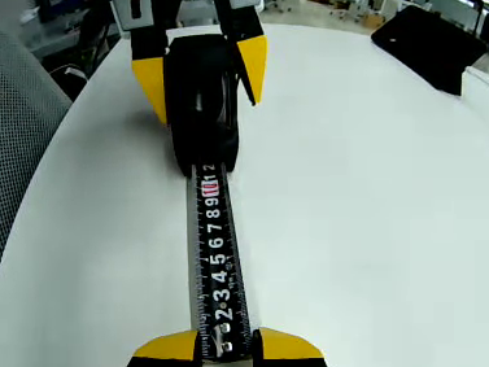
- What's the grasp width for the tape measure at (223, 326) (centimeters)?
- Roughly 2.4 cm.
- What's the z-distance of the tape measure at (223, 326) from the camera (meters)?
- I'd say 0.115 m.
